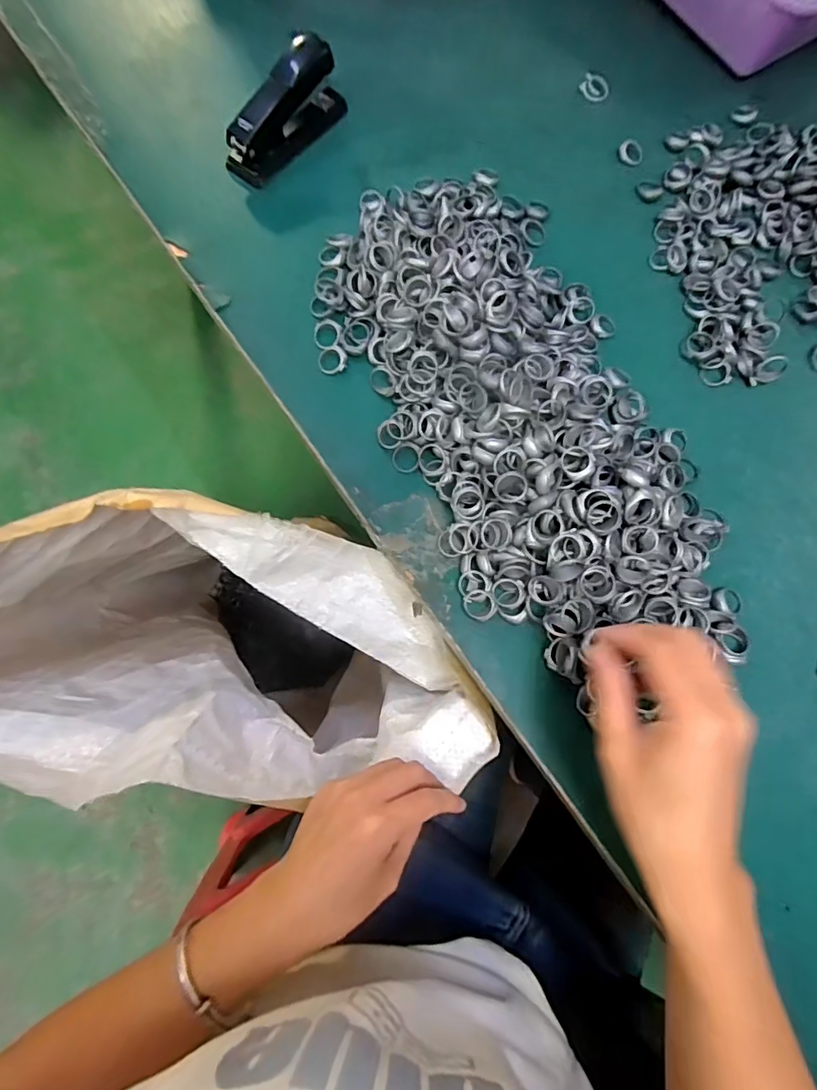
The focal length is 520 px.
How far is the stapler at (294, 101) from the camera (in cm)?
45.1
